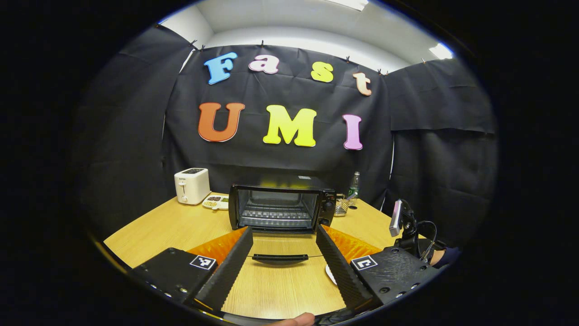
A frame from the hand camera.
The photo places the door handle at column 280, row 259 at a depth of 284 mm.
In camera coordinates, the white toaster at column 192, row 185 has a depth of 514 mm.
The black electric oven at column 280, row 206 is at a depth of 563 mm.
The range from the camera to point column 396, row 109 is 912 mm.
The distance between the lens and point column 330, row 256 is 95 mm.
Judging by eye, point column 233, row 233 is 123 mm from the camera.
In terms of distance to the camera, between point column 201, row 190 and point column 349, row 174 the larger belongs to point column 349, row 174.
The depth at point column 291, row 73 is 860 mm.
